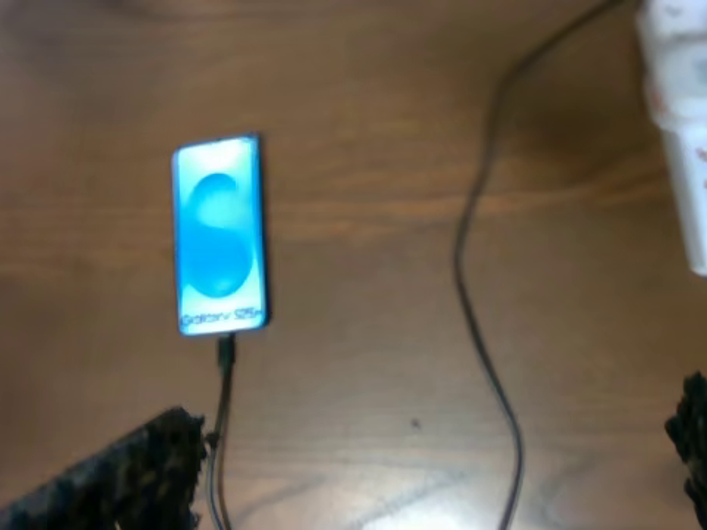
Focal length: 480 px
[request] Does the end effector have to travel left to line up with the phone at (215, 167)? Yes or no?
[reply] Yes
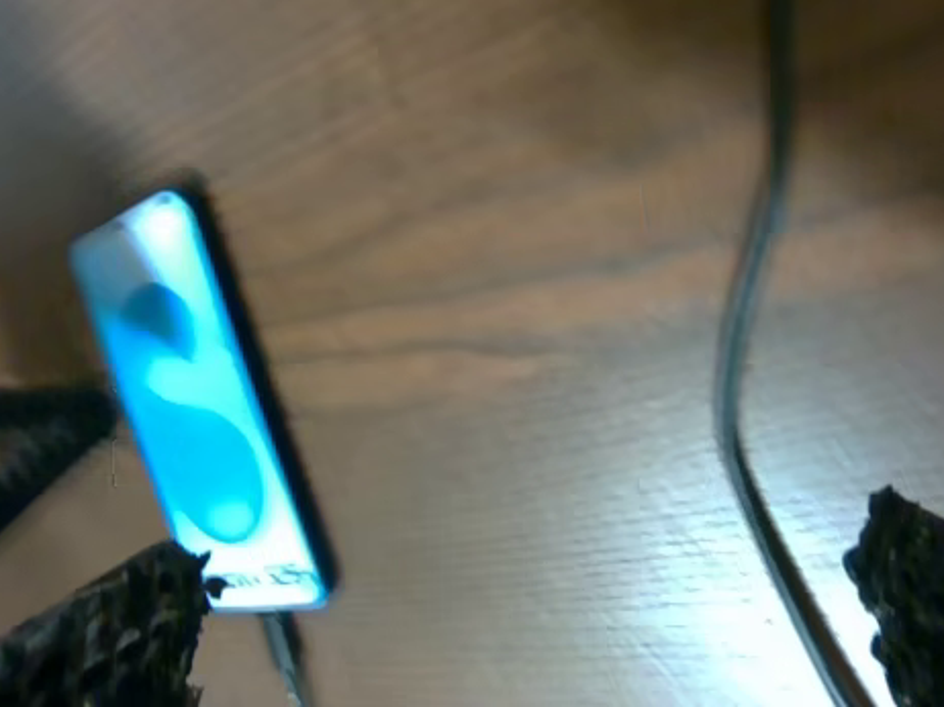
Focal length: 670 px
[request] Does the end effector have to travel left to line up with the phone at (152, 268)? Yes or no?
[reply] Yes
